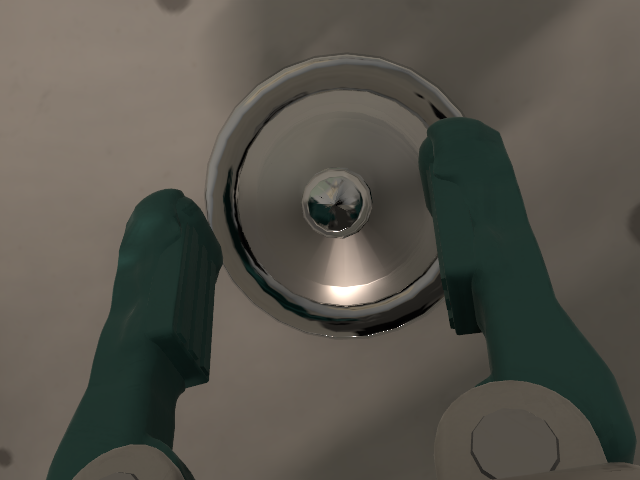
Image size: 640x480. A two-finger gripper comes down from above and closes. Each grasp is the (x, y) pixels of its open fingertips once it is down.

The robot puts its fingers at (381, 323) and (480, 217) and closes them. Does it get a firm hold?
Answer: No

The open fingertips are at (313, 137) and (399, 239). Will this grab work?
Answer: Yes

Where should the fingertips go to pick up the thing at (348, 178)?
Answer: [[313, 136], [367, 265]]

